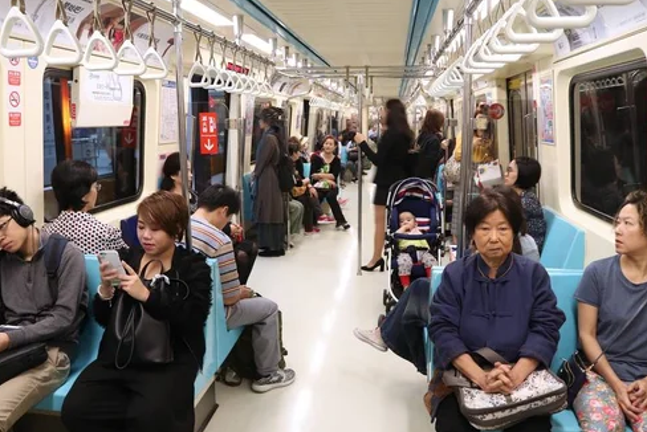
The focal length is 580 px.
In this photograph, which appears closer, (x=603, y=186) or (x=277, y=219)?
(x=603, y=186)

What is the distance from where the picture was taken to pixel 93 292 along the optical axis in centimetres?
312

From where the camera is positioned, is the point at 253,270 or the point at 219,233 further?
the point at 253,270

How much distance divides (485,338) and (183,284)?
135cm

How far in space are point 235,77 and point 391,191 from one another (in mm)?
1734

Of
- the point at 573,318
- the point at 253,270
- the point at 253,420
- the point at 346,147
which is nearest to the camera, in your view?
the point at 573,318

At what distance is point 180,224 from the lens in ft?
8.73

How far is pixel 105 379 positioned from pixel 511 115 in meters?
6.07

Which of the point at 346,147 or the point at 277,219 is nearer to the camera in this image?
the point at 277,219

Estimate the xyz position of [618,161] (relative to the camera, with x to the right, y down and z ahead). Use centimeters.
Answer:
(200, -37, 395)

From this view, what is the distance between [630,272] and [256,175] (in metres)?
5.10

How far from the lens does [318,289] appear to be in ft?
19.6

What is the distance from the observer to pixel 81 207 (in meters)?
3.48

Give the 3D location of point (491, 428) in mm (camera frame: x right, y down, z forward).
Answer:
(675, 857, 2349)

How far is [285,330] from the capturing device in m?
4.83

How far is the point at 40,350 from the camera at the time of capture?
264cm

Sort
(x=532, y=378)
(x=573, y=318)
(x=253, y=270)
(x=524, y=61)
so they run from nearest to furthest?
(x=532, y=378)
(x=573, y=318)
(x=524, y=61)
(x=253, y=270)

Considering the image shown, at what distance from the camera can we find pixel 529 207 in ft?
14.2

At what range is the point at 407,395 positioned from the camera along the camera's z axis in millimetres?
3736

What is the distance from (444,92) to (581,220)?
8.90ft

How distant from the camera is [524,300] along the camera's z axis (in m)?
2.54

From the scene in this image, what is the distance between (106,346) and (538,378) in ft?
6.17

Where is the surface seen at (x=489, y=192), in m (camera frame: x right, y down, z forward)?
(0.77, -0.11, 2.69)
